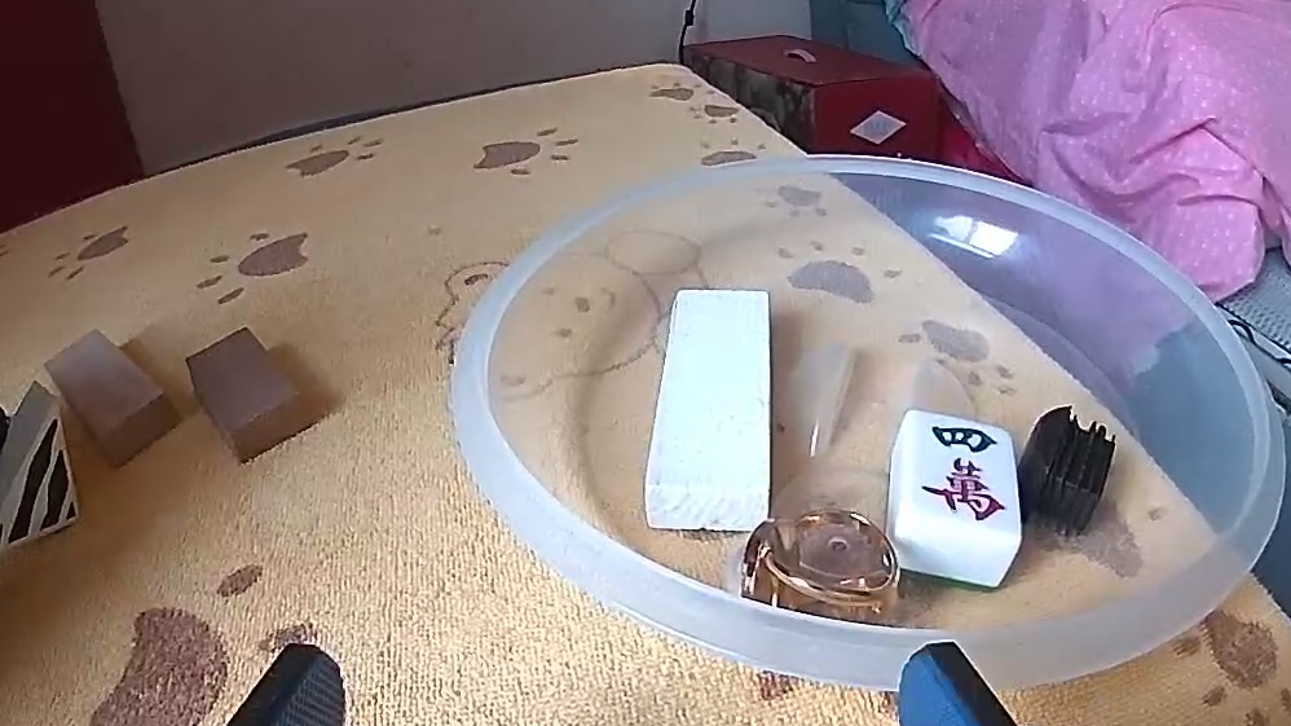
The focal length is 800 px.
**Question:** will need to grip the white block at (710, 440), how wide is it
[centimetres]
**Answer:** 3.0 cm

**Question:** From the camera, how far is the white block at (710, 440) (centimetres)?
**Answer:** 19.9 cm

